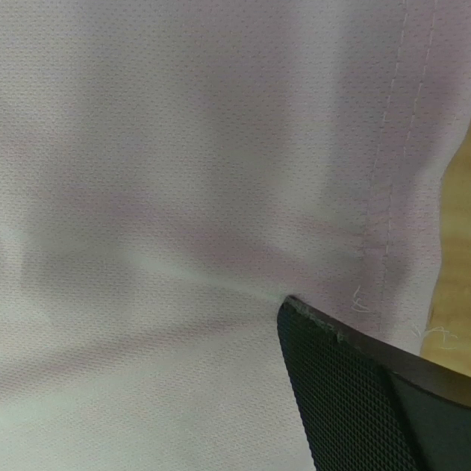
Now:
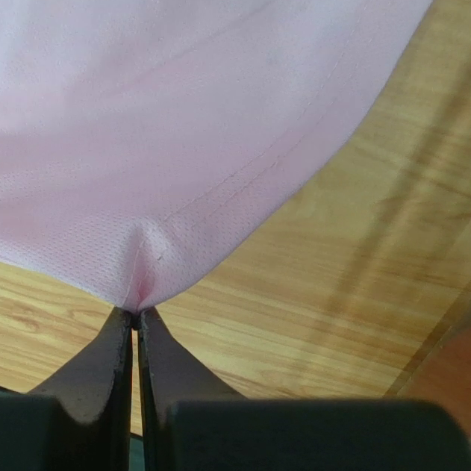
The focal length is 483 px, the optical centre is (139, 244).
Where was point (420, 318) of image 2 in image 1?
out of view
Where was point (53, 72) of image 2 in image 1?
out of view
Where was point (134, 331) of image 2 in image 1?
on the gripper
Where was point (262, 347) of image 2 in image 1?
out of view
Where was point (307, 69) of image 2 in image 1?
out of view
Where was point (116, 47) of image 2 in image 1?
out of view
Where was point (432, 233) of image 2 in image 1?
out of view
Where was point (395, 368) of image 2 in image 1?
out of view
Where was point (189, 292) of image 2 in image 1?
out of view
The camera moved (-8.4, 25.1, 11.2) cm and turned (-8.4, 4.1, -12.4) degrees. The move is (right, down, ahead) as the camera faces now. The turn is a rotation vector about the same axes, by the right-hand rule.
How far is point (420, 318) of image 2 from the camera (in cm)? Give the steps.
In image 1: out of view, so can't triangulate
Estimated depth ≈ 20.3 cm
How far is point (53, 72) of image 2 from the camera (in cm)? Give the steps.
In image 1: out of view, so can't triangulate
Estimated depth ≈ 18.5 cm
